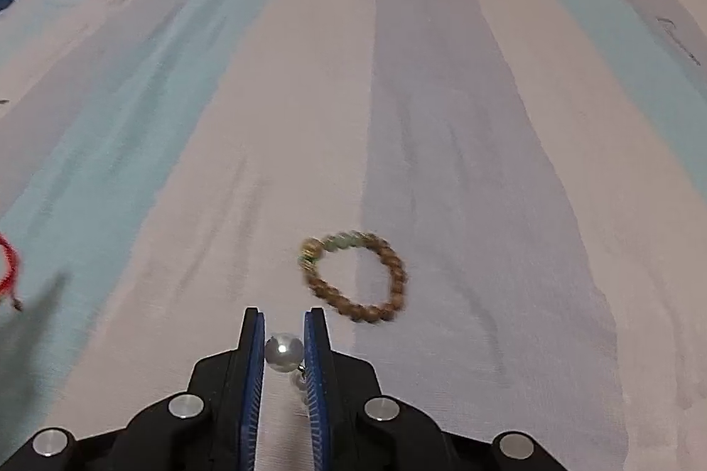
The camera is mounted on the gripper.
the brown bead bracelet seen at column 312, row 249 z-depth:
24.8 cm
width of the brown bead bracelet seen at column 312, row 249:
5.5 cm
